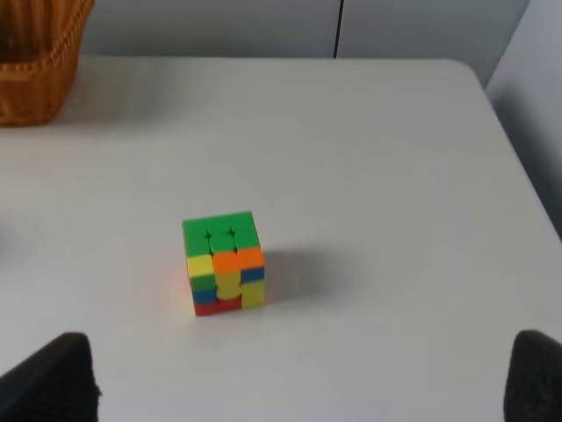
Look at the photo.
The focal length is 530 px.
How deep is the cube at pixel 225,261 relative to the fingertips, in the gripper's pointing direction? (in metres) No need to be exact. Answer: 0.24m
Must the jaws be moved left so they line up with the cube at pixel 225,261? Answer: yes
